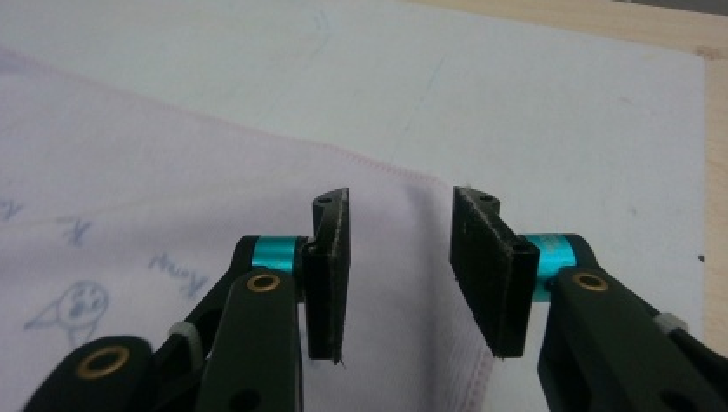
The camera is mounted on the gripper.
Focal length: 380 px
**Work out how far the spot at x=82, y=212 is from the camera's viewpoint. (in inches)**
6.7 inches

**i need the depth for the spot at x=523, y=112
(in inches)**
7.2 inches

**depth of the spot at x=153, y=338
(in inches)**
5.3 inches

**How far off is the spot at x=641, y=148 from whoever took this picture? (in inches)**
6.6 inches

